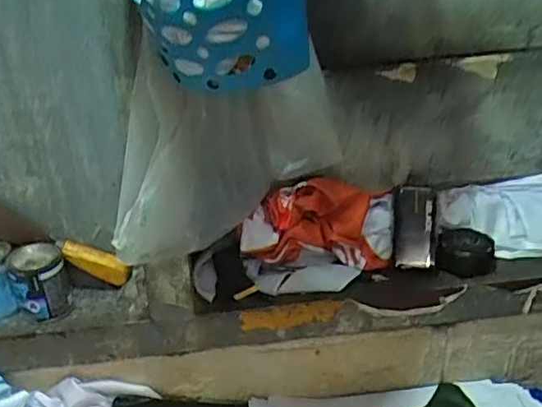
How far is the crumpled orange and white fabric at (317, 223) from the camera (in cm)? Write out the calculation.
Edge pixels: (243, 221), (394, 229)
Physical span ≈ 15.9 cm
Span in the image = sqrt((394 - 243)^2 + (229 - 221)^2) = 151 px
Focal length ≈ 590 px
Distance = focal length * physical span / span in the image = 590 * 15.9 / 151 = 62.1 cm
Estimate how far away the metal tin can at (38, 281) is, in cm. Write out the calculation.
Edge pixels: (38, 242), (38, 320)
Physical span ≈ 7.7 cm
Span in the image = 320 - 242 = 78 px
Distance = focal length * physical span / span in the image = 590 * 7.7 / 78 = 58.2 cm
